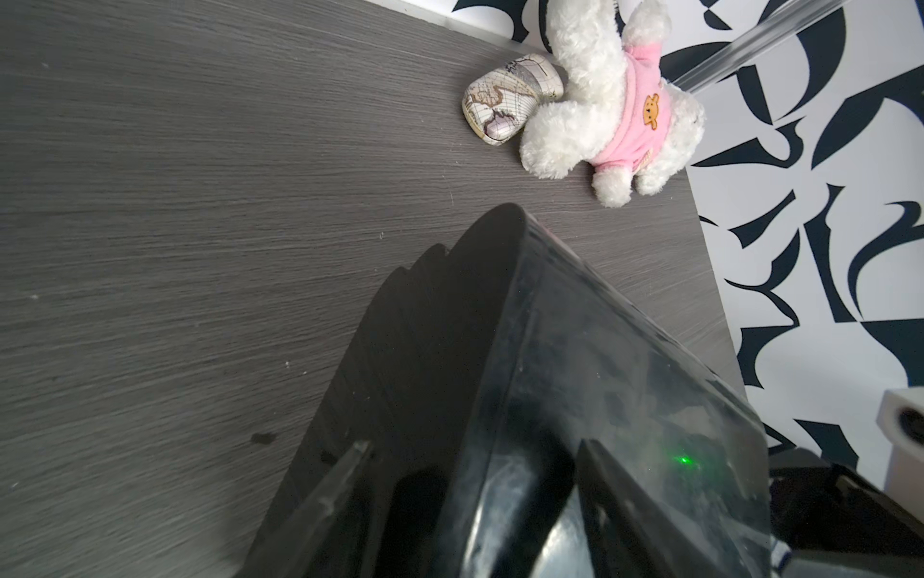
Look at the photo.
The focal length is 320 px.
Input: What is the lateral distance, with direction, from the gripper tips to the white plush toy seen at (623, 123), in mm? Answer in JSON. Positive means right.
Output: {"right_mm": 184}
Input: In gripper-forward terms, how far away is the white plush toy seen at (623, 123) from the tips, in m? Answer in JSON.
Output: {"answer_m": 0.363}
